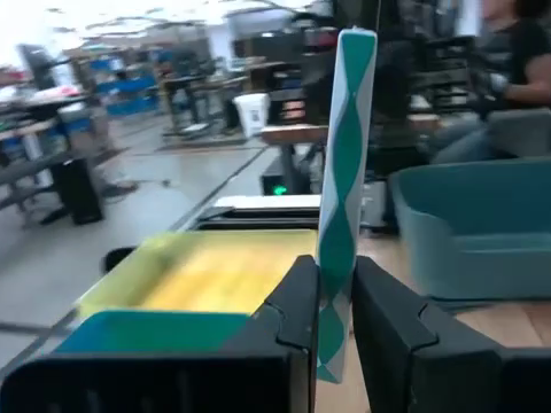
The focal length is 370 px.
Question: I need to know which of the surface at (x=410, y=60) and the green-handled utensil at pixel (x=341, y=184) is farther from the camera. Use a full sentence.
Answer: Measured from the camera, the farther of the surface at (x=410, y=60) and the green-handled utensil at pixel (x=341, y=184) is the surface at (x=410, y=60).

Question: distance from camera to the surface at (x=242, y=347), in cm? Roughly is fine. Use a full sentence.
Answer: From where the picture was taken, the surface at (x=242, y=347) is about 6 centimetres away.

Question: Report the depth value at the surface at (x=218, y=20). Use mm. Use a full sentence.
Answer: From where the picture was taken, the surface at (x=218, y=20) is about 5240 millimetres away.

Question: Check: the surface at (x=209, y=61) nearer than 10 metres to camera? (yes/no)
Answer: Yes

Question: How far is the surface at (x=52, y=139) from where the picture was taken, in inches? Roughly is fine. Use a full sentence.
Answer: From where the picture was taken, the surface at (x=52, y=139) is about 157 inches away.

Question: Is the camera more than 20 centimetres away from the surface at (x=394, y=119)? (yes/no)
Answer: Yes

